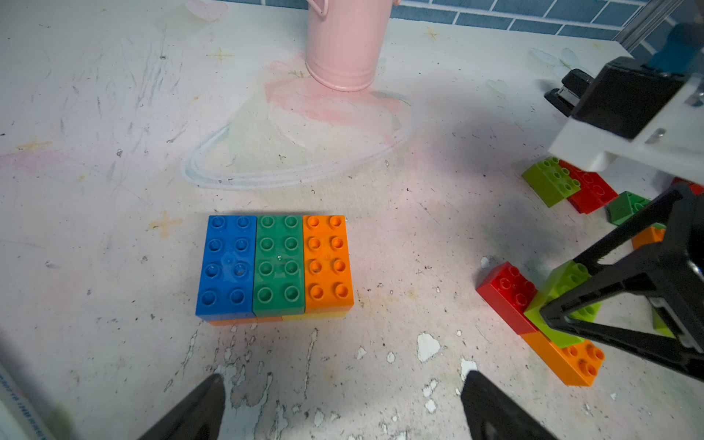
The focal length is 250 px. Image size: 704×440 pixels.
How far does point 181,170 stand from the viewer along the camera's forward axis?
0.745 ft

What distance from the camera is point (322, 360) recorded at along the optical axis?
18.0 centimetres

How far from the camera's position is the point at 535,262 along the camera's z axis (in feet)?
0.81

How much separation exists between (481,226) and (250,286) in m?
0.23

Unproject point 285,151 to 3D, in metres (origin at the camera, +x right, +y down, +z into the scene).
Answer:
(-0.060, -0.079, 0.253)

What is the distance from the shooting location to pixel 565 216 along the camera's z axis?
0.914 feet

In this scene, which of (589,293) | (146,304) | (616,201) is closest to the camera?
(589,293)

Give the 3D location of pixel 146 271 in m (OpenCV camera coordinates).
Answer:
(-0.150, 0.026, 0.187)

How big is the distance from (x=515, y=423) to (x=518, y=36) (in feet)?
1.99

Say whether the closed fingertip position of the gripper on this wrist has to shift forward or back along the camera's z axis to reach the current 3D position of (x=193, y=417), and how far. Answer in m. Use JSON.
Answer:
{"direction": "back", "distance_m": 0.023}

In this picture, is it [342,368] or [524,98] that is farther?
[524,98]

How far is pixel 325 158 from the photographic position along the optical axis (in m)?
0.26

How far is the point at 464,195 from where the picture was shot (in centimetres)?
26.7

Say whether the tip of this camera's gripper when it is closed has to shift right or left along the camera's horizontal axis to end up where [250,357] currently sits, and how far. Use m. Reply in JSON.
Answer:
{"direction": "left", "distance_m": 0.066}

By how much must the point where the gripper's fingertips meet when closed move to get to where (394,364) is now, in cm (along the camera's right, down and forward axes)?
(3.8, 4.1, 9.1)

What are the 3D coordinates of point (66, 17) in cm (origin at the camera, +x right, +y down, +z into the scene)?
(-32.2, -23.9, 28.8)

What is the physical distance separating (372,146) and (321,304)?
0.18 m

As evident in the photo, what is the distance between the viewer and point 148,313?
0.18 metres

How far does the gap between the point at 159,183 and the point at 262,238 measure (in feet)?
0.42

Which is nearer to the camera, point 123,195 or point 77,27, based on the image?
point 123,195

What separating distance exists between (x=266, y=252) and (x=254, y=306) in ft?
0.11

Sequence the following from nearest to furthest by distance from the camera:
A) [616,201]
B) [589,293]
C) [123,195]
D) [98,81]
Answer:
[589,293], [123,195], [98,81], [616,201]

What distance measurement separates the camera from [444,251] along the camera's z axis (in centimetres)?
23.3

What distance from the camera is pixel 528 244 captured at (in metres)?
0.25

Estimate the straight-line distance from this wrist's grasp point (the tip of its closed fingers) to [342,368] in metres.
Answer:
0.09

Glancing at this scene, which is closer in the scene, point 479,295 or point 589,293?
point 589,293

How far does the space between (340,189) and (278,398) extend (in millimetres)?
169
